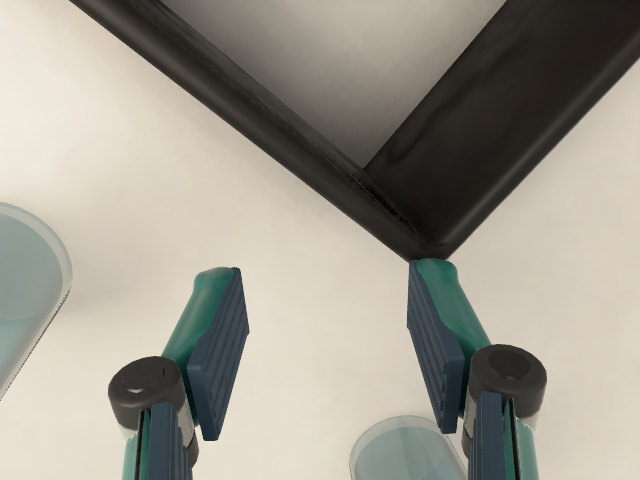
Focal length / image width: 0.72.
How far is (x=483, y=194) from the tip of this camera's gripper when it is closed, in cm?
5.9

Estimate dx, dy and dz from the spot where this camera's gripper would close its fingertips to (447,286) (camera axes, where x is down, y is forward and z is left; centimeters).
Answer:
(-1.1, -1.0, -3.2)

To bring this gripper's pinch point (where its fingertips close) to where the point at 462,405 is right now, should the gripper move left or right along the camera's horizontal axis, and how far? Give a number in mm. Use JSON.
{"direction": "right", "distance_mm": 33}

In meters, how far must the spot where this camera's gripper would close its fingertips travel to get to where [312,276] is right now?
0.116

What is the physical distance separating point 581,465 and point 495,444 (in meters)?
0.326

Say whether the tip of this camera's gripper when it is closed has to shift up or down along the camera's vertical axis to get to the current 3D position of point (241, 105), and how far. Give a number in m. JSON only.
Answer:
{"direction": "up", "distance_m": 0.057}

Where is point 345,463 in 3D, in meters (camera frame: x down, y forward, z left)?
(0.147, 0.306, -0.017)

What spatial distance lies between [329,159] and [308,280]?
117 mm

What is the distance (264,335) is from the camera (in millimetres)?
261

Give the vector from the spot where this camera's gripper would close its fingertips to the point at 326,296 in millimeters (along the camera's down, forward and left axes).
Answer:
(8, 122, -2)

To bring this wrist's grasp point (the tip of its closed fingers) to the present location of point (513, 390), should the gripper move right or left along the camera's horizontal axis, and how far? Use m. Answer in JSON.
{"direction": "right", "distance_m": 0.036}

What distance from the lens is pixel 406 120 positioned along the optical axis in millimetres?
222

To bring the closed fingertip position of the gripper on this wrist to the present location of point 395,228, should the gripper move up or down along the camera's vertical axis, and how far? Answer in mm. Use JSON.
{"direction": "up", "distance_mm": 27}

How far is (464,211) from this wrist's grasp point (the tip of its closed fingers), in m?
0.052

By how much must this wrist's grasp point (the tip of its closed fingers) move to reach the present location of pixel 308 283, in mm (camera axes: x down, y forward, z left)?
(0, 118, 8)

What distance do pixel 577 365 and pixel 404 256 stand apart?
22.4 centimetres

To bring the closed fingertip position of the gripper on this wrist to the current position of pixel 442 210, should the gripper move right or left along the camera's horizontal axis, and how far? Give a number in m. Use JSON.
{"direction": "right", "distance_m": 0.037}

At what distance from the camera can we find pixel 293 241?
24.1 cm

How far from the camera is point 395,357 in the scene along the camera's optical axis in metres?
0.278

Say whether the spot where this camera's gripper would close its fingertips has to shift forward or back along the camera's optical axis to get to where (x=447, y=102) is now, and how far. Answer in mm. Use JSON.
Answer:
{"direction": "forward", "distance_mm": 61}
